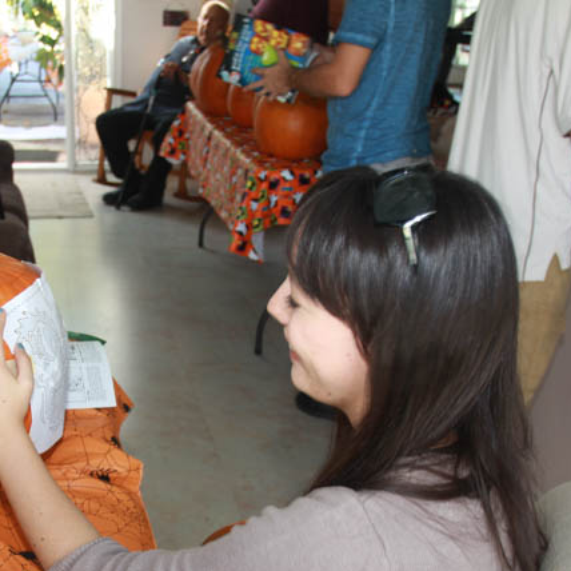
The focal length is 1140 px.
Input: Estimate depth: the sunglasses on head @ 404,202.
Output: 149.9cm
